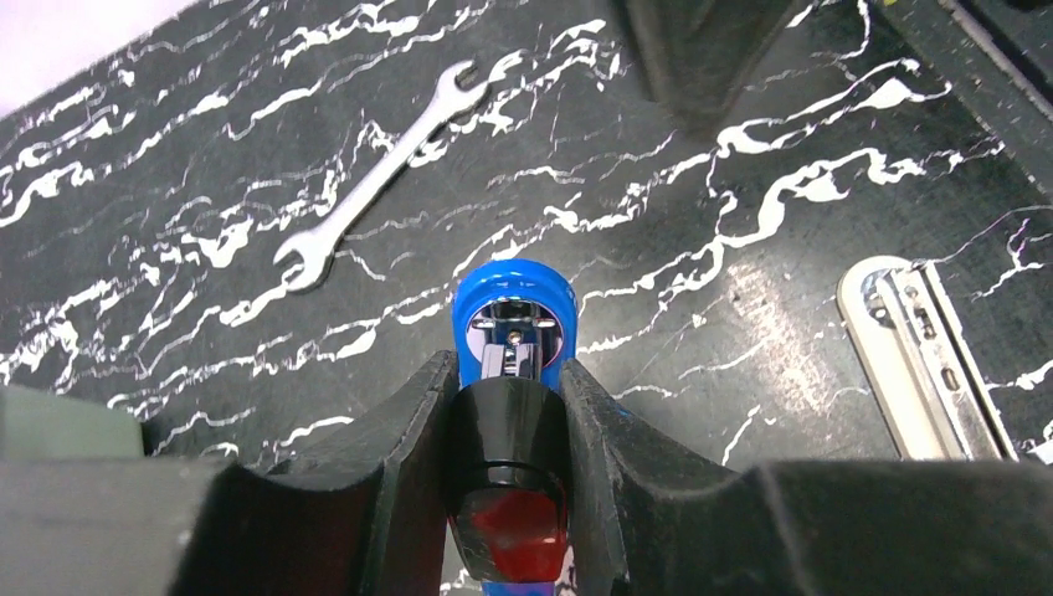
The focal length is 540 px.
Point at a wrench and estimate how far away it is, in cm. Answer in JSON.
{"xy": [312, 242], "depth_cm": 33.5}
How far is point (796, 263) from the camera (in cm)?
26.1
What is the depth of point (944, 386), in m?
0.210
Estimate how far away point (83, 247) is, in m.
0.398
